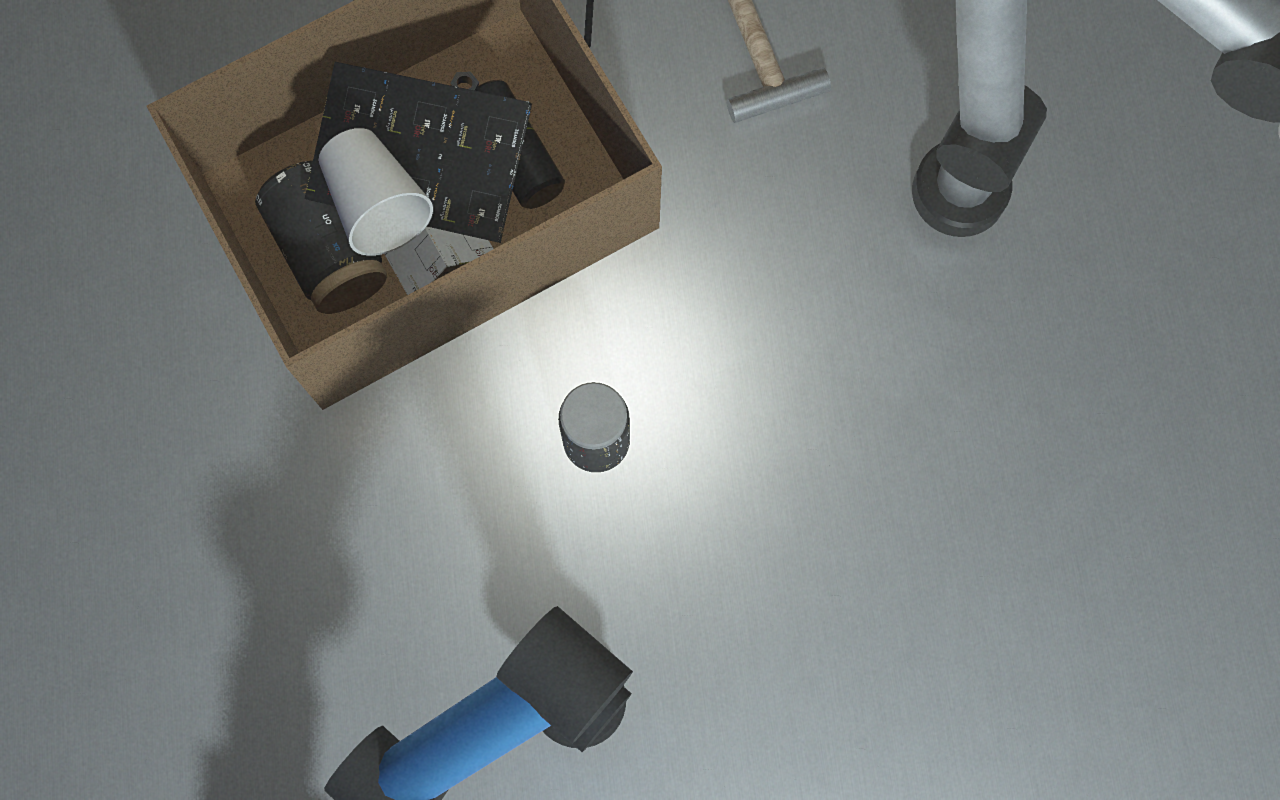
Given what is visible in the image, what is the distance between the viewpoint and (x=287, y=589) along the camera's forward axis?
1.544m

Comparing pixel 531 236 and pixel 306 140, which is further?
pixel 306 140

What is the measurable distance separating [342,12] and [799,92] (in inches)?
19.07

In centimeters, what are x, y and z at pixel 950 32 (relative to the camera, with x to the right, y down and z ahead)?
(34.0, -40.3, 169.1)

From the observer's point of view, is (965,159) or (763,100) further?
(763,100)

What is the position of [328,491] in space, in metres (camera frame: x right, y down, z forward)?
(-0.316, 0.093, 1.568)

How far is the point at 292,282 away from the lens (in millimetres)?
1618

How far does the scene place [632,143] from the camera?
1.510 m

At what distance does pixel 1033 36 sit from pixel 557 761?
36.49 inches

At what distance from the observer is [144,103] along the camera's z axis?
1.669m

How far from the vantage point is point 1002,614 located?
5.053 ft

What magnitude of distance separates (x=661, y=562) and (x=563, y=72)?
1.748 feet

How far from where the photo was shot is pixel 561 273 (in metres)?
1.599

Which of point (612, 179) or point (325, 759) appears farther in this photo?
point (612, 179)

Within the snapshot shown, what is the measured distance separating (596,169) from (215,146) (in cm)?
39.8

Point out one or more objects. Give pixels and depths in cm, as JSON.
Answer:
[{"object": "book", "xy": [432, 143], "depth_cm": 151.6}]

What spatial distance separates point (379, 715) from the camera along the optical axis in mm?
1515

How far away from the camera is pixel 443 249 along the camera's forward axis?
5.014ft
